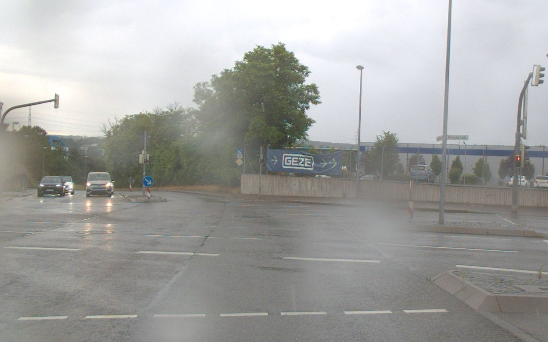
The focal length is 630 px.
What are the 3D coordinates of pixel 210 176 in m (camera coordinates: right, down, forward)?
(-6.25, 0.55, 62.48)

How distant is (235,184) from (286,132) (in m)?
6.16

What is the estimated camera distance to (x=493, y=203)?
33.8 m

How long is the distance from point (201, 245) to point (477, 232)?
8.59 m

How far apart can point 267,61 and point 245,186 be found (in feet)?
31.6

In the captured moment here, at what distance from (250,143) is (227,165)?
3489 mm

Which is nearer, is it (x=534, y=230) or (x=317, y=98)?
(x=534, y=230)

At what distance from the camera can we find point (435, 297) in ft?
25.2

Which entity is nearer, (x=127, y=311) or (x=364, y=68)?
(x=127, y=311)

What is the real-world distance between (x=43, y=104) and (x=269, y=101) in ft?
52.6

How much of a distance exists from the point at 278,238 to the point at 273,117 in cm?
3365

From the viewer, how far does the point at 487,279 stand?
27.7ft

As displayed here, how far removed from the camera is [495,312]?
7.10 m

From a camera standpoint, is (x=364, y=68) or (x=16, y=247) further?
(x=364, y=68)

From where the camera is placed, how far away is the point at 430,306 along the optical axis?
7234mm

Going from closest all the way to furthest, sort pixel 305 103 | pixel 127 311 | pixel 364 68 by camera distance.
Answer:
pixel 127 311 → pixel 364 68 → pixel 305 103

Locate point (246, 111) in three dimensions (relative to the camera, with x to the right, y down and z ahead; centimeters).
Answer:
(-219, -457, 5038)

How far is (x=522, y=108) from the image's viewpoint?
30.7 meters

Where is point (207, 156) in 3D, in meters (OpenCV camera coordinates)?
(-6.87, -1.44, 65.61)

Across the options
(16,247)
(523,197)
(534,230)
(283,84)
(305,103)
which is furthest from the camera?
(305,103)

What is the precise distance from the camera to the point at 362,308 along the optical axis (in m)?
7.22

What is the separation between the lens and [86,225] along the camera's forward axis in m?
19.3

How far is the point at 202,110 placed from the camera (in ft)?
202
